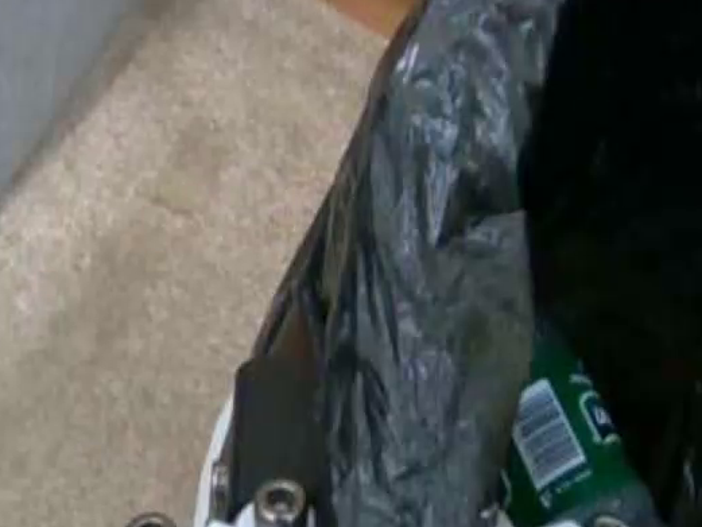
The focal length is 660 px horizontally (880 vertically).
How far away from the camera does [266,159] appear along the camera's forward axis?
0.58 meters

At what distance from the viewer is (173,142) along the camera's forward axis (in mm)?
555

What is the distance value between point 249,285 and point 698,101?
0.35 m

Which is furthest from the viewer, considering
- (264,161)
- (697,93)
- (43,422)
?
(264,161)

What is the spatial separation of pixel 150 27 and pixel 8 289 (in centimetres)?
25.3

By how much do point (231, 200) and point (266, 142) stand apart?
0.07m

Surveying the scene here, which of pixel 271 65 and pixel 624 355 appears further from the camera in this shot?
pixel 271 65

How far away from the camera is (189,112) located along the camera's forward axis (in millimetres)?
578

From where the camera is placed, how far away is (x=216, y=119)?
58.3 centimetres

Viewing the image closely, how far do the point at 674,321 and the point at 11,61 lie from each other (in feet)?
1.29

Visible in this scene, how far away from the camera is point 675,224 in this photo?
0.24 m

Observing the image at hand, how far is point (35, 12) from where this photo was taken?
0.42 m

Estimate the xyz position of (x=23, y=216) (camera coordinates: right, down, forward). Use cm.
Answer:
(-24.7, -2.8, 47.4)

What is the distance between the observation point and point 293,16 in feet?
2.24

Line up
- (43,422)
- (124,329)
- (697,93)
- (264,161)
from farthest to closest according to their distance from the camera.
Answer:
(264,161)
(124,329)
(43,422)
(697,93)

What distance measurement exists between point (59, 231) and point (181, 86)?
0.536 feet

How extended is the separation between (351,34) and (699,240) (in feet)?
1.65

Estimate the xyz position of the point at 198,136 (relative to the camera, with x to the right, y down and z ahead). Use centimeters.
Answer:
(-13.2, -8.2, 56.7)

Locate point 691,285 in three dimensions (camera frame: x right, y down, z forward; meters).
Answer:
(0.114, 0.006, 0.237)

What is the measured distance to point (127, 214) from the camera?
1.655 feet

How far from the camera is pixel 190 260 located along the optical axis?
501 mm

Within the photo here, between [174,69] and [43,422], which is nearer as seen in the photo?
[43,422]
